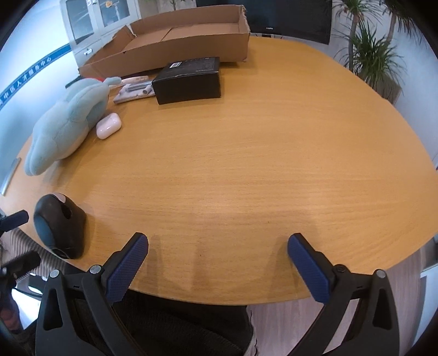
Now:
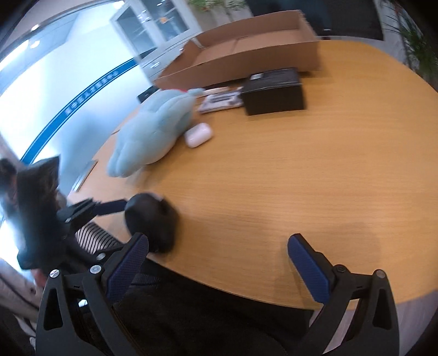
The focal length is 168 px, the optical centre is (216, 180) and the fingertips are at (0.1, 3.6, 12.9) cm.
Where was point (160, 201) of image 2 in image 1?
[64, 202]
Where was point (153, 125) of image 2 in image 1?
[65, 116]
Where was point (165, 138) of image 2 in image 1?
[75, 130]
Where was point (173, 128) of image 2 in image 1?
[83, 119]
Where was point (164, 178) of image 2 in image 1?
[75, 174]
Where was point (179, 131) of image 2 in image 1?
[91, 122]
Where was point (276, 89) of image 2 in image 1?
[189, 77]
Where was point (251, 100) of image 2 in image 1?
[162, 88]
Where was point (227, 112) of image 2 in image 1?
[141, 101]
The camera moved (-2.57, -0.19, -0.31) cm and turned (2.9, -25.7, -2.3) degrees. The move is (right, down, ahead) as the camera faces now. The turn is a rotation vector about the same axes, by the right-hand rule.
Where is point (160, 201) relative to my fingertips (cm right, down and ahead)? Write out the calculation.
Same point in image 1: (64, 202)
Lens distortion: too large to triangulate
Estimated depth ≈ 16.8 cm
Right of the camera ≈ -5.9 cm
Down from the camera ≈ 2.2 cm
From the fingertips = (right, down, depth) - fingertips = (-5.9, 2.2, 16.8) - (0.1, 3.6, 12.9) = (-6.0, -1.4, 3.9) cm
Between the fingers? no
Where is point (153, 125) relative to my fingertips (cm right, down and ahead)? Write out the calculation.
Same point in image 1: (65, 116)
Lens distortion: too large to triangulate
Estimated depth ≈ 22.7 cm
Right of the camera ≈ -9.3 cm
Down from the camera ≈ -8.2 cm
From the fingertips = (right, down, depth) - fingertips = (-9.3, -8.2, 22.7) - (0.1, 3.6, 12.9) = (-9.4, -11.8, 9.8) cm
Between the fingers? no
